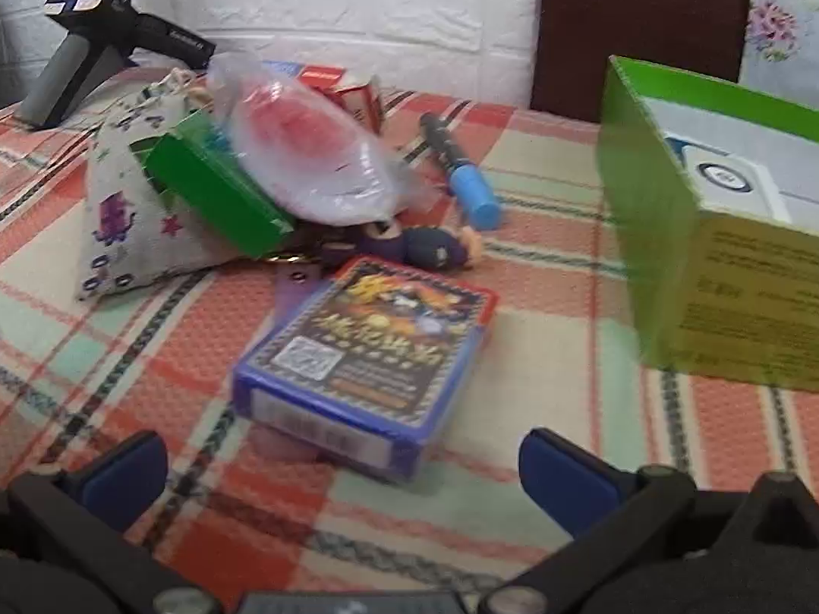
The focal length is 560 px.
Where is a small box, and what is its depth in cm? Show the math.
Pixel: (214, 195)
Edges: (168, 133), (269, 256)
Size in the image = sqrt((269 - 168)^2 + (256 - 133)^2) = 159 px
Real size: about 6.3 cm
Distance = focal length * real size / size in the image = 560 * 6.3 / 159 = 22.2 cm
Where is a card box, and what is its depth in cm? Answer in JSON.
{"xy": [365, 362], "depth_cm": 16.5}
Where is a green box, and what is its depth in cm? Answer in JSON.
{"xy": [790, 306], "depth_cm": 16.5}
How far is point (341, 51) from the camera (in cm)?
49.7
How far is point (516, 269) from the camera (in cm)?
23.9
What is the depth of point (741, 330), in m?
0.175
